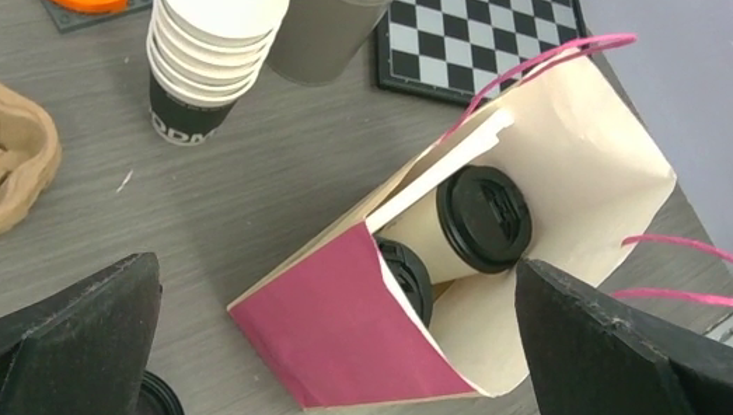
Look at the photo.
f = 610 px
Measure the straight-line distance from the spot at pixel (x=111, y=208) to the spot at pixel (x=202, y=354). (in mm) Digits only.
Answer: 146
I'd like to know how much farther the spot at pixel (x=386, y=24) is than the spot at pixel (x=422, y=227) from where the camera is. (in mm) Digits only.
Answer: 211
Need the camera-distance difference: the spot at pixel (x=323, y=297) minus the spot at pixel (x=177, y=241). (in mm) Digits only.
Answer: -159
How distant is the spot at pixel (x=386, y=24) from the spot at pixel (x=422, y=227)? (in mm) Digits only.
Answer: 307
